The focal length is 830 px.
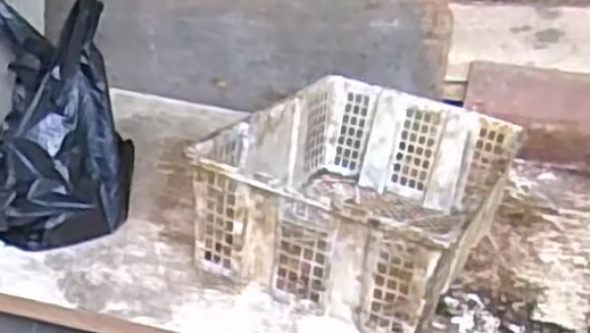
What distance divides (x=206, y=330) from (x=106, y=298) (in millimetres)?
123

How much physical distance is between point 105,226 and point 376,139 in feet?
1.580

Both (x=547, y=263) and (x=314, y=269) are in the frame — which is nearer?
(x=314, y=269)

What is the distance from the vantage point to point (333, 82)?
1.360 meters

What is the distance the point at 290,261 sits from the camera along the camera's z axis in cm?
98.2

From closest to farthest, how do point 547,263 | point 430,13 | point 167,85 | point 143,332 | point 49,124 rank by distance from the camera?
point 143,332
point 49,124
point 547,263
point 430,13
point 167,85

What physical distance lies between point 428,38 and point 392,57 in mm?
74

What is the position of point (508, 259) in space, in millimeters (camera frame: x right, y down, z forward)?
(311, 136, 1203)

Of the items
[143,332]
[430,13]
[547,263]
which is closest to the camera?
[143,332]

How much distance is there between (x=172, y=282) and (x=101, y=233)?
135 mm

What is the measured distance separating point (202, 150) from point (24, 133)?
0.227 meters

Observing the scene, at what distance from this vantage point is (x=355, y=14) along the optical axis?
5.019 ft

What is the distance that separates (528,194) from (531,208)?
0.051m

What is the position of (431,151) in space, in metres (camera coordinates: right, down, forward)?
(0.218, -0.024, 1.322)

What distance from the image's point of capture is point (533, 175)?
150.7cm

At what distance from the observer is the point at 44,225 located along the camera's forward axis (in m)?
1.023

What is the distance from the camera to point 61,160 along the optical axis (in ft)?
3.383

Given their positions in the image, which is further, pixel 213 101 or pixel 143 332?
pixel 213 101

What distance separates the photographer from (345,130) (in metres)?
1.388

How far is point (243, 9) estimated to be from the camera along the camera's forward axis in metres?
1.555

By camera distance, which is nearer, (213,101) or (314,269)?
(314,269)

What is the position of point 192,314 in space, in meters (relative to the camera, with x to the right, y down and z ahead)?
(-0.120, 0.173, 0.972)

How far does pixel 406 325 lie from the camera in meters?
0.947
